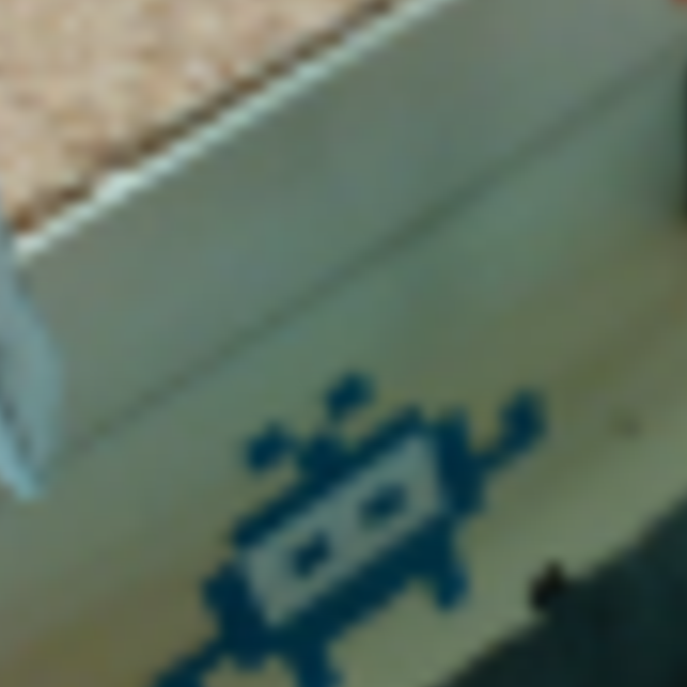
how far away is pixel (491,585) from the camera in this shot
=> 335 millimetres
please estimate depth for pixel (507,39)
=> 244 millimetres
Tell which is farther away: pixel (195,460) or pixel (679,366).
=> Pixel (679,366)
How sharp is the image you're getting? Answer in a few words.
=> Blurry and low resolution.
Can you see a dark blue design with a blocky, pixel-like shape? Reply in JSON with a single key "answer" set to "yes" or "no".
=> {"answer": "yes"}
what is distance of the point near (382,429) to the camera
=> 285 millimetres
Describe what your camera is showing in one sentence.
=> A blurry close-up shows a slanted greenish-grey surface with a dark blue blocky robot-like figure on it, a speckled tan area at the top left and a dark area at the bottom right.
